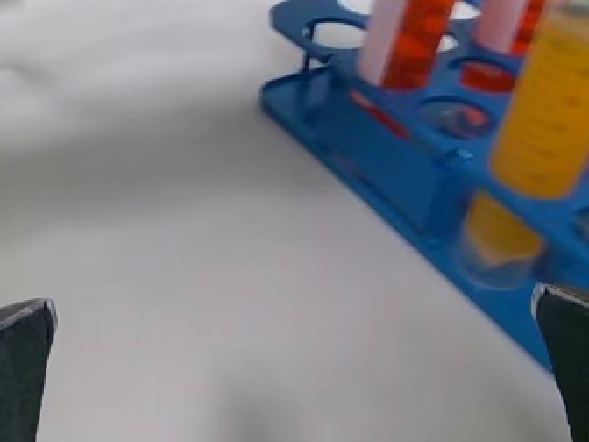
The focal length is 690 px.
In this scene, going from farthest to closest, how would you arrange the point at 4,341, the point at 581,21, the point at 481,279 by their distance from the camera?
1. the point at 481,279
2. the point at 581,21
3. the point at 4,341

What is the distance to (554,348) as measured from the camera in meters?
0.098

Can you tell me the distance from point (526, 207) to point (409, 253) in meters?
0.052

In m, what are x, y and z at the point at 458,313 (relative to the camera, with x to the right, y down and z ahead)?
(0.056, 0.032, 0.242)

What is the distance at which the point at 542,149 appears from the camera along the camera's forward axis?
22.2 centimetres

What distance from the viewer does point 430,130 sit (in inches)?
9.80

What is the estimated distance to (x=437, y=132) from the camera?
0.249m

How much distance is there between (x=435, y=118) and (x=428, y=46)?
0.028m

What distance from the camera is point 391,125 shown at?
263 millimetres

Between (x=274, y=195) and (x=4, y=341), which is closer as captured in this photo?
(x=4, y=341)

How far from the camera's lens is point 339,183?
291 millimetres

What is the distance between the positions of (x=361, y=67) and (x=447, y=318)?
3.97 inches

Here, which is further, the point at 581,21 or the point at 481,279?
the point at 481,279

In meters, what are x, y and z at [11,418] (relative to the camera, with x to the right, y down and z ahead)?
(-0.034, 0.023, 0.078)

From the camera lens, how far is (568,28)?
0.202 m

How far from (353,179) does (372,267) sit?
0.148 ft

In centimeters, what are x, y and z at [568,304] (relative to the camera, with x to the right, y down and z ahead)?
(3.6, 1.1, 9.4)

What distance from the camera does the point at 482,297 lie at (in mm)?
244

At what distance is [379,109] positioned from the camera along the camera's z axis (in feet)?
0.870

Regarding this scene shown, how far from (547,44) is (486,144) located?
45 mm

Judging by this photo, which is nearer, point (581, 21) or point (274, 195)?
point (581, 21)

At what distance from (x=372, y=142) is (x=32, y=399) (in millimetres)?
205

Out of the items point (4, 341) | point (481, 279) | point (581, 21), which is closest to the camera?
point (4, 341)
